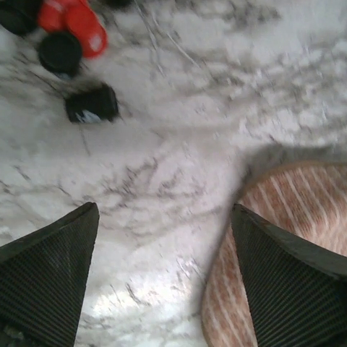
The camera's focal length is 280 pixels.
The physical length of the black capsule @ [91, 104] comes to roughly 45 millimeters.
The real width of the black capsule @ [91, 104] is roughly 28 millimeters.
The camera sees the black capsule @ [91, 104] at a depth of 244 millimeters.
